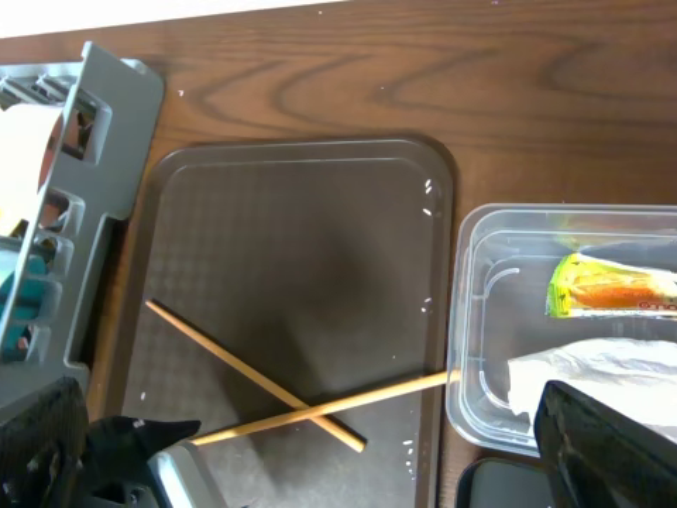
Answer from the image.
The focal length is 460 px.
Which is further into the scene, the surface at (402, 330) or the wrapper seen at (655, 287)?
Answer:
The surface at (402, 330)
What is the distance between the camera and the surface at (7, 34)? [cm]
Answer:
58.1 centimeters
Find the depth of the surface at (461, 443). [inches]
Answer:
13.1 inches
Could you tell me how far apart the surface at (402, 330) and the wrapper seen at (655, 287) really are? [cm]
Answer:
16.6 centimeters
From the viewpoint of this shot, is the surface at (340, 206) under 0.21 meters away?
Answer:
No
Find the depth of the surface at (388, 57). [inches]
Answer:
16.5 inches
